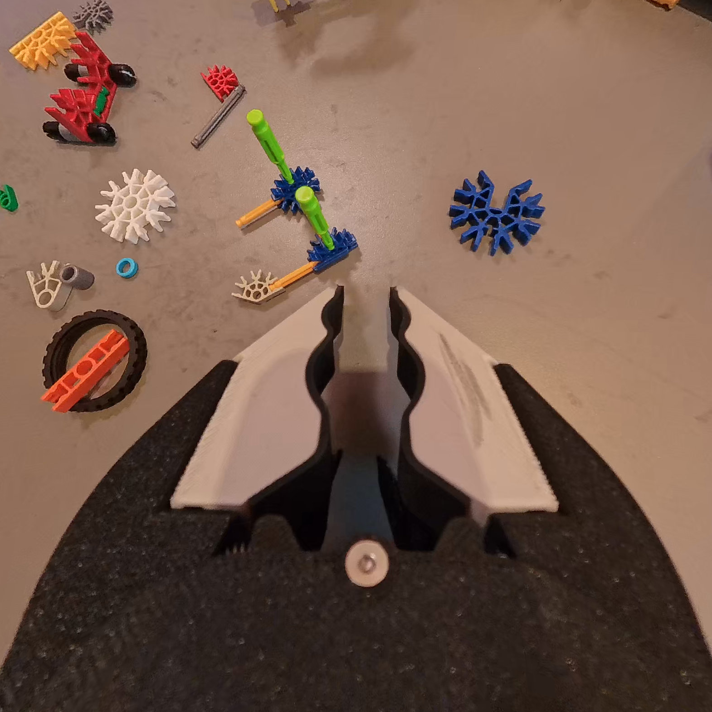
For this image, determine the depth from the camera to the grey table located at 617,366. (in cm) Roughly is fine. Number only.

13

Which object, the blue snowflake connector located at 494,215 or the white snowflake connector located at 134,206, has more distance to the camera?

white snowflake connector

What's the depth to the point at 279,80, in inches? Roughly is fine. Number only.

7

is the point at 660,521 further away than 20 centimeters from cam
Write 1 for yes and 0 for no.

0

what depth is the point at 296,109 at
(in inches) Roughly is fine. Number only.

7

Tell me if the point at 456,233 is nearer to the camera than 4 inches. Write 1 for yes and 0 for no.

0

